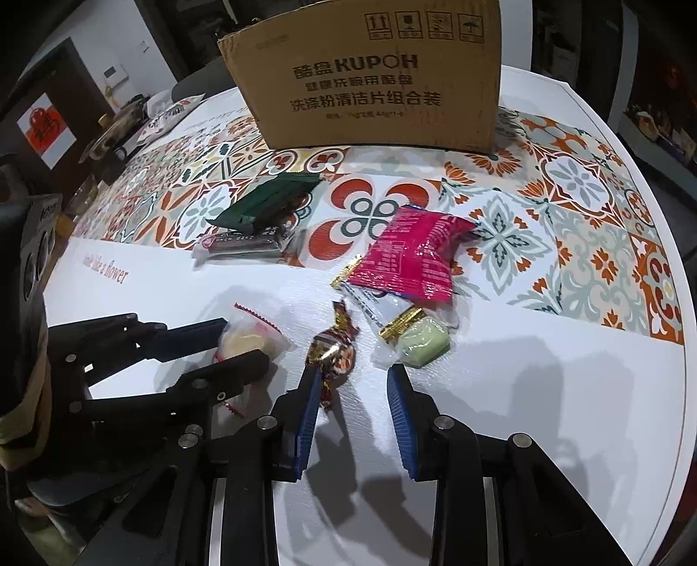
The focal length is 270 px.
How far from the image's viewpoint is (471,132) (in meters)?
0.180

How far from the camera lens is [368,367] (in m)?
0.142

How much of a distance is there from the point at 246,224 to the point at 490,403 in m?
0.191

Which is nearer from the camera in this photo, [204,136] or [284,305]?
[284,305]

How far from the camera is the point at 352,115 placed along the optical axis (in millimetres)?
199

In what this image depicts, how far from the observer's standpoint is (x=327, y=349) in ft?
0.459

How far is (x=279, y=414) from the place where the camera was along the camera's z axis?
8.5 cm

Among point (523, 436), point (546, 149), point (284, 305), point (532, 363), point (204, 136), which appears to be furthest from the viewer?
point (204, 136)

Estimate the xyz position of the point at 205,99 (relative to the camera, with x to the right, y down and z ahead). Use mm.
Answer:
(-490, -672, 607)

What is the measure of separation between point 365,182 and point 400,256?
103 millimetres

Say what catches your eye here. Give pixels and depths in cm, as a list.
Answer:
- round table (566, 392): 10.9 cm
- green-cake packet (421, 342): 13.1 cm
- pink packet (412, 257): 13.2 cm
- foil-wrapped candy (333, 355): 13.9 cm

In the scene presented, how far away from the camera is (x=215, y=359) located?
6.18 inches

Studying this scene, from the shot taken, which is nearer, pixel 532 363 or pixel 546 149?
pixel 532 363

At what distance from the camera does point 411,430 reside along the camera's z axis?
0.255 ft

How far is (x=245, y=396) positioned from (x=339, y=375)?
61mm

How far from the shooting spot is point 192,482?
4.9 cm

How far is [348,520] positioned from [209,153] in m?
0.455

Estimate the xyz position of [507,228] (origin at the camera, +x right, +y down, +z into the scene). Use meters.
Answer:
(0.108, -0.050, 0.161)
